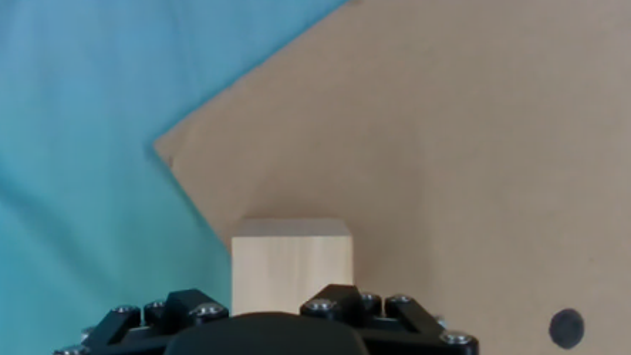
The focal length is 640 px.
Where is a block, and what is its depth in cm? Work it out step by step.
Position in the image: (289, 252)
Edge pixels: (232, 267), (351, 264)
Apparent size = sqrt((351 - 232)^2 + (267 - 264)^2) = 119 px
True size ≈ 5.8 cm
Depth = focal length * true size / apparent size = 640 * 5.8 / 119 = 31.2 cm
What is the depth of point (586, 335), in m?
0.373
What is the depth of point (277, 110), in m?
0.372
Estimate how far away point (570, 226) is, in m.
0.373
